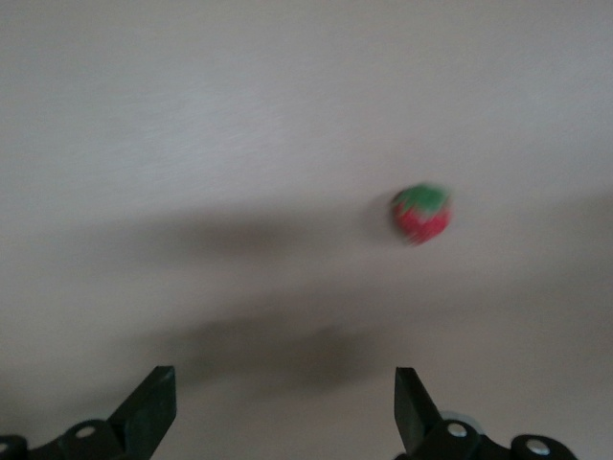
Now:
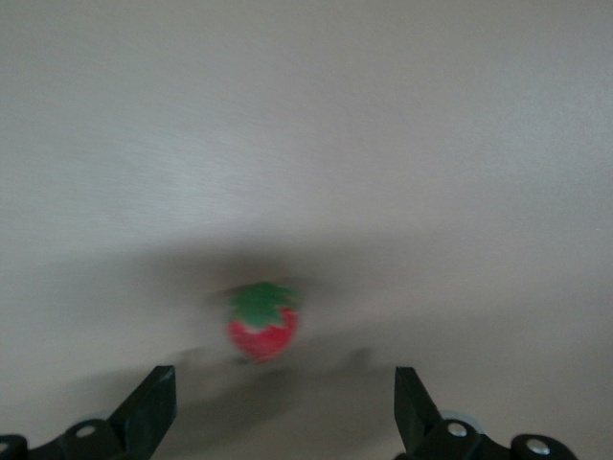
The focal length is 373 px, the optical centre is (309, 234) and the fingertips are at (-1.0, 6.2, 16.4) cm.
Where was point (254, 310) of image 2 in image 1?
[425, 200]
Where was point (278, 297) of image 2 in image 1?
[439, 195]
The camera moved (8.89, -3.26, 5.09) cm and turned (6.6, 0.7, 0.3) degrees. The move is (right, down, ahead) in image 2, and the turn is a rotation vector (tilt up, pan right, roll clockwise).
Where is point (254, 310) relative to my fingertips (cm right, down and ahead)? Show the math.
Same point in image 1: (425, 200)
Lens distortion: small
With the camera's turn undone = (425, 200) rotated by (-6.6, -0.7, -0.3) degrees = (420, 243)
Parallax in x = 420 - 254 = 166 px
Pixels from centre = 420 - 309 = 111 px
Depth = (focal length × move right - pixels from centre × move ahead) / parallax = (373 × 8.89 - 111 × 5.09) / 166 = (3315.97 - 564.99) / 166 = 2750.98 / 166 = 16.6 cm
Right of the camera = (x - centre x) × depth / focal length = (254 - 309) × 16.6 / 373 = -2.4 cm
Down from the camera = (y - centre y) × depth / focal length = (310 - 234) × 16.6 / 373 = 3.4 cm
From the fingertips = (right, down, depth) - fingertips = (-2.4, 3.4, 16.6) - (-1.0, 6.2, 16.4) = (-1.4, -2.8, 0.2) cm
Would closing now pinch that exact spot? no
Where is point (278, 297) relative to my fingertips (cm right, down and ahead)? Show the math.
Same point in image 1: (439, 195)
Lens distortion: small
With the camera's turn undone = (439, 195) rotated by (-6.6, -0.7, -0.3) degrees = (433, 238)
Parallax in x = 433 - 278 = 155 px
Pixels from centre = 433 - 309 = 124 px
Depth = (focal length × move right - pixels from centre × move ahead) / parallax = (373 × 8.89 - 124 × 5.09) / 155 = (3315.97 - 631.16) / 155 = 2684.81 / 155 = 17.3 cm
Right of the camera = (x - centre x) × depth / focal length = (278 - 309) × 17.3 / 373 = -1.4 cm
Down from the camera = (y - centre y) × depth / focal length = (297 - 234) × 17.3 / 373 = 2.9 cm
From the fingertips = (right, down, depth) - fingertips = (-1.4, 2.9, 17.3) - (-1.0, 6.2, 16.4) = (-0.4, -3.3, 0.9) cm
Would closing now pinch that exact spot? no
